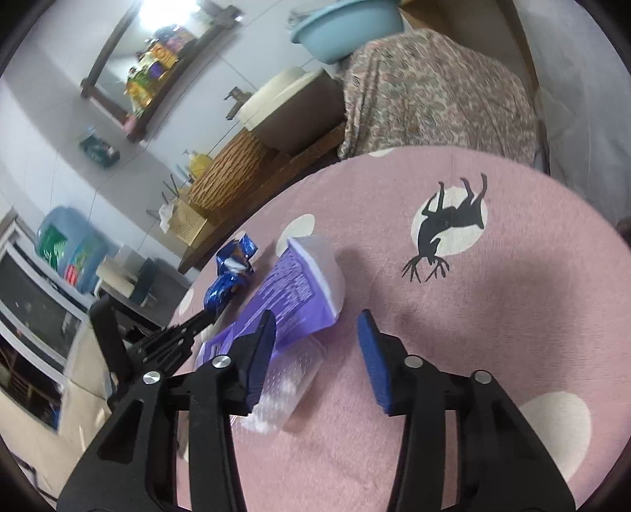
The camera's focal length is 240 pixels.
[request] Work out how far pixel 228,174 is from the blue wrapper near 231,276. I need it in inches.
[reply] 18.0 inches
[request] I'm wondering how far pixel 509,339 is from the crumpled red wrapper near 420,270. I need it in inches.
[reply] not in this picture
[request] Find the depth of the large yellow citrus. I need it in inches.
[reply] not visible
